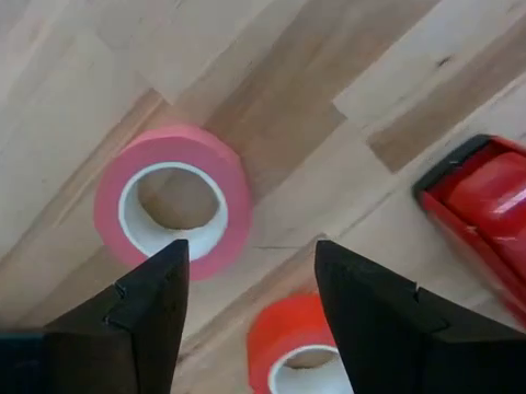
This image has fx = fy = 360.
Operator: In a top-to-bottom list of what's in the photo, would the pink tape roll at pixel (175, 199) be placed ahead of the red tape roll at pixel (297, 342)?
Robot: Yes.
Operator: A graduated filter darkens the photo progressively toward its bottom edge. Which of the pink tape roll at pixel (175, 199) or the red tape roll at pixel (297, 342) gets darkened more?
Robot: The red tape roll.
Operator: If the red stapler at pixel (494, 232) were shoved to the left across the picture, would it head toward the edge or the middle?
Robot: The middle.
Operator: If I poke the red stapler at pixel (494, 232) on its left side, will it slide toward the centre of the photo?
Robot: No.
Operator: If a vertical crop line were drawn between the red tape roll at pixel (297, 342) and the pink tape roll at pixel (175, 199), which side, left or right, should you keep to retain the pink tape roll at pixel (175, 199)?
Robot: Left.
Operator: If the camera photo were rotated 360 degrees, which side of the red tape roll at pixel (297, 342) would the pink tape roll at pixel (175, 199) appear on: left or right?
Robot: Left.
